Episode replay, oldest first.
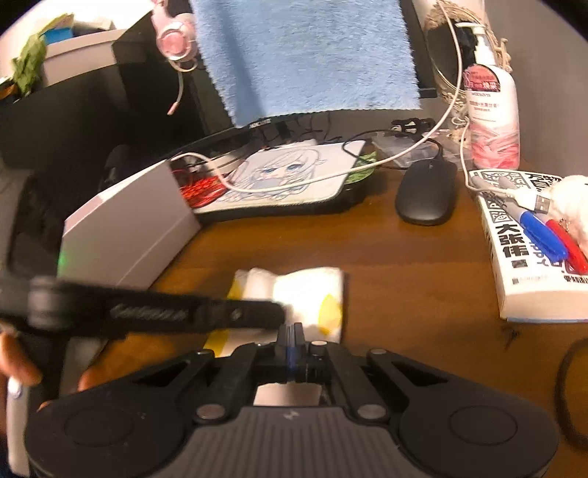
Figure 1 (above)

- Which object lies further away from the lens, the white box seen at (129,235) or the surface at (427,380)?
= white box seen at (129,235)
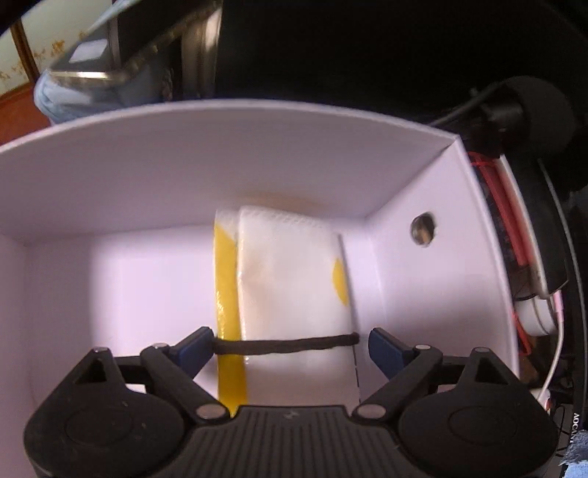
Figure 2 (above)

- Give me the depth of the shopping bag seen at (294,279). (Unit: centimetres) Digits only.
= 15.3
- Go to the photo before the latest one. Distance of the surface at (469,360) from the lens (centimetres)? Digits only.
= 12.0
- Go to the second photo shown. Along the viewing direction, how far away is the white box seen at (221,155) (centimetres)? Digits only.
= 10.8
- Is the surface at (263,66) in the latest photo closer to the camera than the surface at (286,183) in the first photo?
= yes
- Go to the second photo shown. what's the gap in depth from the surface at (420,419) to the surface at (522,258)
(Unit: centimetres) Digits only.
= 8.3
